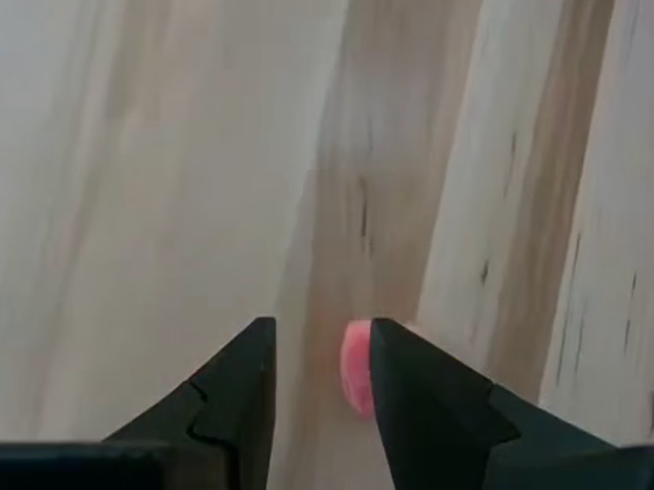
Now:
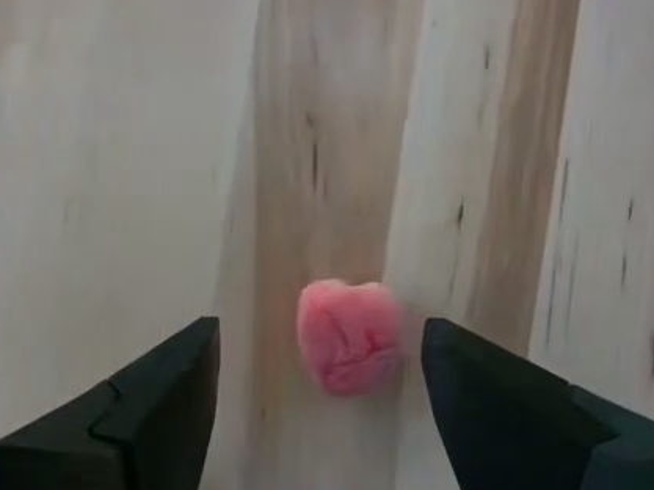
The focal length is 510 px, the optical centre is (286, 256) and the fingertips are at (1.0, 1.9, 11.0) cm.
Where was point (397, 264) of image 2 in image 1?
[428, 310]
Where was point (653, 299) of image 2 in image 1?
[653, 361]
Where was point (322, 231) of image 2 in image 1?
[366, 277]
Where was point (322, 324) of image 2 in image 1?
[361, 357]
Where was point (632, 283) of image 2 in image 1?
[634, 345]
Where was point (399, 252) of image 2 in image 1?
[430, 300]
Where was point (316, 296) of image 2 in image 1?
[360, 331]
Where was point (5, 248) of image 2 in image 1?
[104, 272]
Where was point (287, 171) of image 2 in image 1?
[341, 225]
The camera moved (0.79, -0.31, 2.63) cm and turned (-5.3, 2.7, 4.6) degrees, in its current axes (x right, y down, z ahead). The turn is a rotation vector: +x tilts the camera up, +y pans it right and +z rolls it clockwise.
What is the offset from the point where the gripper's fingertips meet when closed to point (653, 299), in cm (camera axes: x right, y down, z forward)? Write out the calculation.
Match in image 1: (653, 361)
Lens distortion: small
Corrected for the turn = (653, 361) rotated by (5.3, -2.7, -4.6) degrees = (619, 283)
Shift in x = 619 − 653 = -34 px
Pixels from centre = 619 − 286 = 333 px
Depth = (focal length × move right − pixels from centre × move ahead) ÷ shift = (510 × 0.79 − 333 × 2.63) ÷ (-34) = (402.9 − 875.79) ÷ (-34) = -472.89 ÷ (-34) = 13.9 cm
Right of the camera = (x − centre x) × depth ÷ focal length = (653 − 286) × 13.9 ÷ 510 = 10.0 cm
Down from the camera = (y − centre y) × depth ÷ focal length = (299 − 256) × 13.9 ÷ 510 = 1.2 cm
From the fingertips = (right, down, depth) − fingertips = (10.0, 1.2, 13.9) − (1.0, 1.9, 11.0) = (9.0, -0.7, 2.9) cm
Between the fingers? no
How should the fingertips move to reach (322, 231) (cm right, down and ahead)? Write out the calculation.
Match in image 1: (366, 277)
Lens distortion: small
Corrected for the turn = (366, 277) rotated by (5.3, -2.7, -4.6) degrees = (341, 224)
Shift in x = 341 − 322 = 19 px
Pixels from centre = 341 − 286 = 55 px
Depth = (focal length × move right − pixels from centre × move ahead) ÷ shift = (510 × 0.79 − 55 × 2.63) ÷ 19 = (402.9 − 144.65) ÷ 19 = 258.25 ÷ 19 = 13.6 cm
Right of the camera = (x − centre x) × depth ÷ focal length = (322 − 286) × 13.6 ÷ 510 = 1.0 cm
Down from the camera = (y − centre y) × depth ÷ focal length = (231 − 256) × 13.6 ÷ 510 = -0.7 cm
From the fingertips = (right, down, depth) − fingertips = (1.0, -0.7, 13.6) − (1.0, 1.9, 11.0) = (0.0, -2.6, 2.6) cm
Between the fingers? no
